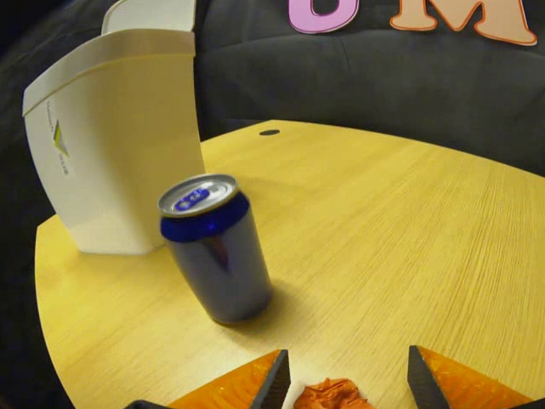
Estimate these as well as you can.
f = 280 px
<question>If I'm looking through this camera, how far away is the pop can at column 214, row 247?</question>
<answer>164 mm</answer>
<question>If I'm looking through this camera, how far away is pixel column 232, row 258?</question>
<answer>173 mm</answer>
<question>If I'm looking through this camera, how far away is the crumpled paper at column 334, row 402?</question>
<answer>117 mm</answer>
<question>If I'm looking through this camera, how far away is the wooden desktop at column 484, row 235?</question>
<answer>256 mm</answer>
